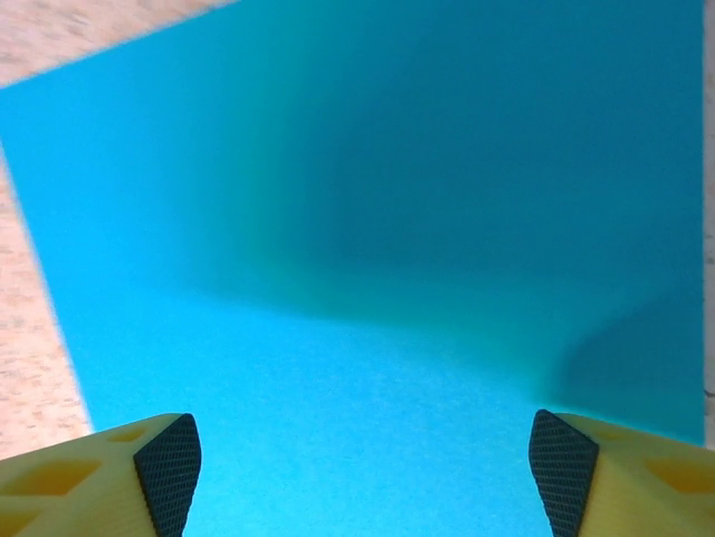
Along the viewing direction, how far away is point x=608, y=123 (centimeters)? 8.5 cm.
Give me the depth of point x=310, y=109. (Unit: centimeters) 10.4 cm.
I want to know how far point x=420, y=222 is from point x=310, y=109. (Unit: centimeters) 3.8 cm.
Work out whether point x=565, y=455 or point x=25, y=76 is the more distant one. Point x=25, y=76.
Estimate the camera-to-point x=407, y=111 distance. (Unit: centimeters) 9.7 cm.
